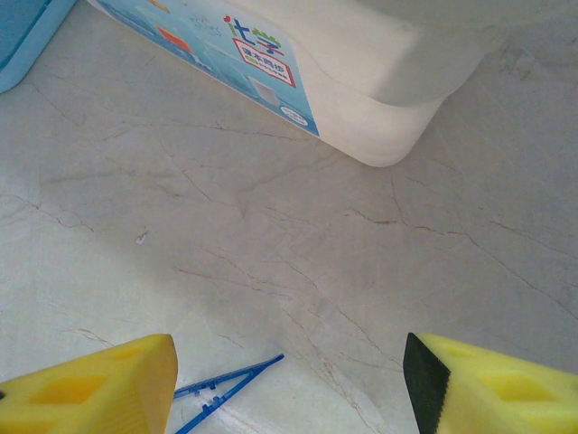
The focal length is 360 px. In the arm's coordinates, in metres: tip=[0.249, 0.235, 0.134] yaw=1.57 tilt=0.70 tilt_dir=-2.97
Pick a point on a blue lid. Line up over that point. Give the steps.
Blue lid: pixel (19, 14)
Where the gripper would land: (319, 323)
Offset right in the image ≈ -0.234 m
Offset up in the image ≈ 0.241 m
Image right, in the arm's axes = (cos(yaw), sin(yaw)) = (cos(1.57), sin(1.57)) = (0.001, 1.000)
Image up, in the arm's axes = (-sin(yaw), cos(yaw)) = (-1.000, 0.001)
Move = offset right · image right + offset up · image up = -0.234 · (0.001, 1.000) + 0.241 · (-1.000, 0.001) = (-0.241, -0.234) m
Goal = tip + move = (0.249, 0.235) + (-0.241, -0.234) = (0.008, 0.001) m
Length of the move = √((-0.241)² + (-0.234)²) = 0.336 m
Lined up to begin with (within 0.02 m)? 0.336 ≥ 0.02, so no
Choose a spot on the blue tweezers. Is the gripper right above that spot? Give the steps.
Blue tweezers: pixel (256, 370)
Where the gripper would land: (319, 323)
Offset right in the image ≈ -0.038 m
Offset up in the image ≈ -0.027 m
Image right, in the arm's axes = (cos(yaw), sin(yaw)) = (cos(1.57), sin(1.57)) = (0.001, 1.000)
Image up, in the arm's axes = (-sin(yaw), cos(yaw)) = (-1.000, 0.001)
Move = offset right · image right + offset up · image up = -0.038 · (0.001, 1.000) + (-0.027) · (-1.000, 0.001) = (0.027, -0.038) m
Goal = tip + move = (0.249, 0.235) + (0.027, -0.038) = (0.276, 0.197) m
Length of the move = √(0.027² + (-0.038)²) = 0.047 m
Lined up (within 0.02 m)? 0.047 ≥ 0.02, so no
